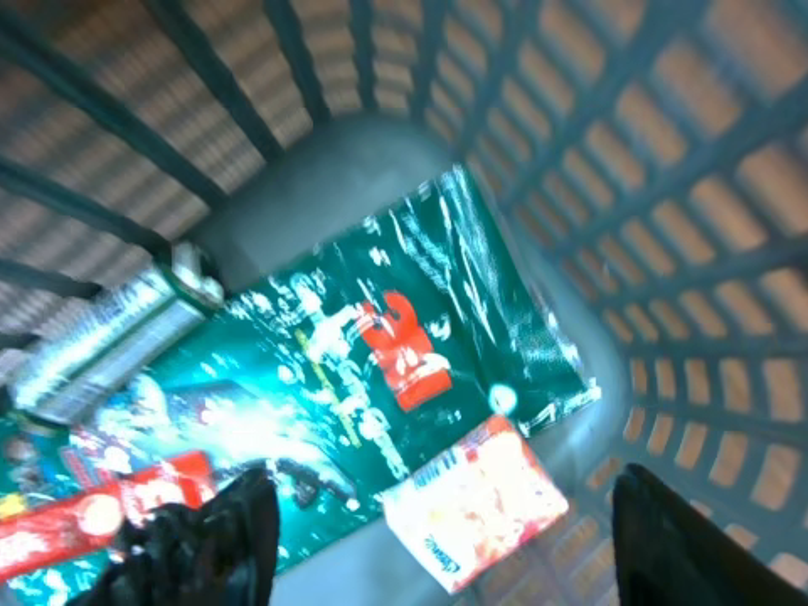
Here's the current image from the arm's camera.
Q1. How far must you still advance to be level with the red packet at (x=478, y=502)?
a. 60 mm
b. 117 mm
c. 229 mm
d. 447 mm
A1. b

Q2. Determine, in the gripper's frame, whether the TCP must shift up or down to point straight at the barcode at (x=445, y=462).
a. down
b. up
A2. a

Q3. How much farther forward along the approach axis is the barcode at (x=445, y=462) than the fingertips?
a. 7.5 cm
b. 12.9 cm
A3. b

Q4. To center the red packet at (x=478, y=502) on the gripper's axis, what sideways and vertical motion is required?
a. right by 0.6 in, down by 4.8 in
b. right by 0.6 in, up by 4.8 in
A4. a

